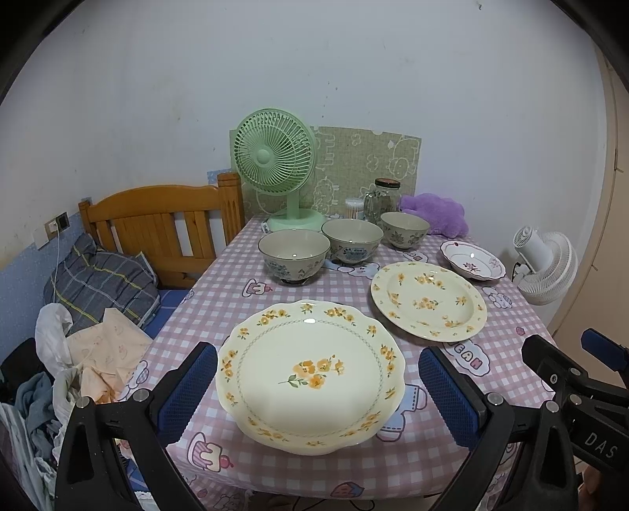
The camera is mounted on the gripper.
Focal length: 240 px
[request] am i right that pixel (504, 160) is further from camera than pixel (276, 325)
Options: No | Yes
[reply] Yes
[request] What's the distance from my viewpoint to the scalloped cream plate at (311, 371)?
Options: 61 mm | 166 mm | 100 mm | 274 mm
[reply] 274 mm
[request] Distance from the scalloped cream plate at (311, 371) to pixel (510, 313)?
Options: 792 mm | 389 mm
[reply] 389 mm
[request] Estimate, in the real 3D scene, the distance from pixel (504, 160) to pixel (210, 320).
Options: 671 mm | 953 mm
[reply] 953 mm
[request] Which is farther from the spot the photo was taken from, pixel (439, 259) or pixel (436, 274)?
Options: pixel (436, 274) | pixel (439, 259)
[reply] pixel (439, 259)
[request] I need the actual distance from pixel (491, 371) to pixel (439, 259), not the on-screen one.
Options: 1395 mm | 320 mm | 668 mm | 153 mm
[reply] 320 mm
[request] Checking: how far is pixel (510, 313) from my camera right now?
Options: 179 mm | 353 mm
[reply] 353 mm
